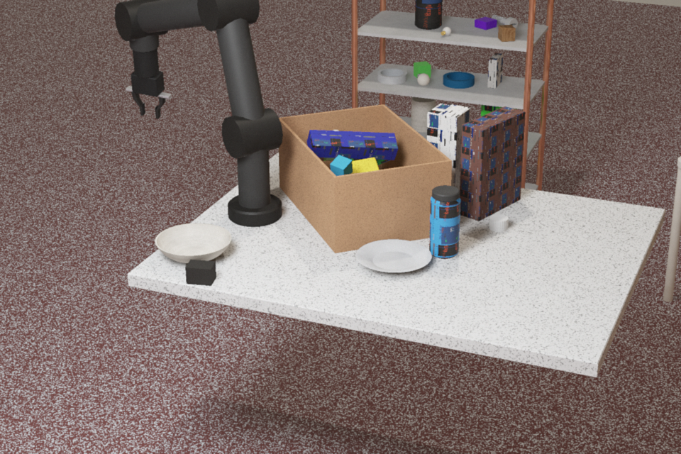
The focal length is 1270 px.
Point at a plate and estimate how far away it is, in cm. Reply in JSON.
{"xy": [394, 255], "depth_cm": 262.0}
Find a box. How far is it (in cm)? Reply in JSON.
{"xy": [352, 144], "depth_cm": 279.7}
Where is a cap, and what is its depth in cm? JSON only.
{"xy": [499, 223], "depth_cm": 272.3}
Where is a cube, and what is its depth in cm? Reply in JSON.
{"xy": [341, 166], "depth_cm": 270.1}
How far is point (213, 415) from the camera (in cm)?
329.3
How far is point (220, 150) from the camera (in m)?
5.008
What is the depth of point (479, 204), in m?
2.766
